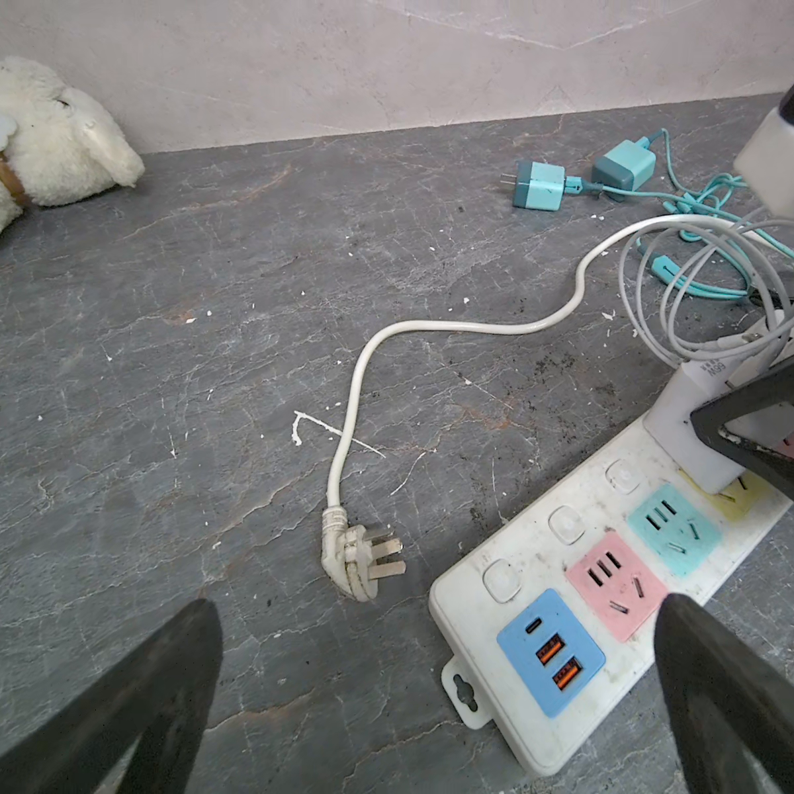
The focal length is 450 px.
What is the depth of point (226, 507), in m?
0.256
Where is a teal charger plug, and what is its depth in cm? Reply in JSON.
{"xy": [626, 167], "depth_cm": 42.5}
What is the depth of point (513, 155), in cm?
50.0
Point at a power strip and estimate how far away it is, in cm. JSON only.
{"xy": [542, 607], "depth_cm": 19.5}
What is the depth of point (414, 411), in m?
0.294
